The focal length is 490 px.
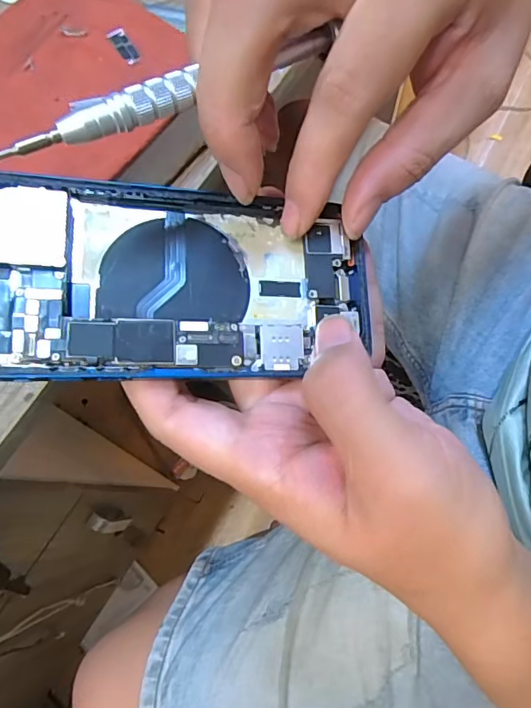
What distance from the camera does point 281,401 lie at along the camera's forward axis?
184 millimetres

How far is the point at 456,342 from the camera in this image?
428 mm

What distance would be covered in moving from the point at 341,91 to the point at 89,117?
75 millimetres

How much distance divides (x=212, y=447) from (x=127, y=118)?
0.104 m

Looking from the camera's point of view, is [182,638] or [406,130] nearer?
[406,130]

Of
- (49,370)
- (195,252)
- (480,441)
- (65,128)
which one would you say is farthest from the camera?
(480,441)

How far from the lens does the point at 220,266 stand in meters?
0.190

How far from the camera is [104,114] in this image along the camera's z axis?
0.474 feet

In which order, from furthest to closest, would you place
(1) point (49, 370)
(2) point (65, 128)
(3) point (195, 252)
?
1. (3) point (195, 252)
2. (1) point (49, 370)
3. (2) point (65, 128)

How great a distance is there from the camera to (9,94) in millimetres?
264

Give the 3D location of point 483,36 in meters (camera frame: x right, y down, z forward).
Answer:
(0.073, -0.106, 0.158)

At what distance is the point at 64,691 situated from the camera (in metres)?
0.863

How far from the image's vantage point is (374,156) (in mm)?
177

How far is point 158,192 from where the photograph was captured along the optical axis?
0.610ft

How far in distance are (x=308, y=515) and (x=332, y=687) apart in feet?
0.852

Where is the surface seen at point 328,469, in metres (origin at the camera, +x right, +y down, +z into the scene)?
(0.021, 0.037, 0.156)

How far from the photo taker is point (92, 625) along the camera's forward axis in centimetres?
87.3

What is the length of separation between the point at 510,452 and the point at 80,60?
1.184 ft

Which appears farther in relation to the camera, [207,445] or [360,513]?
[207,445]

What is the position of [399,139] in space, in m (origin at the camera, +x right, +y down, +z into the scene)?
(0.049, -0.077, 0.173)

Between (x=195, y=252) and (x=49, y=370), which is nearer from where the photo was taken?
(x=49, y=370)

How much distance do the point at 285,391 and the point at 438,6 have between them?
0.434ft

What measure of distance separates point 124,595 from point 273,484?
0.867 meters
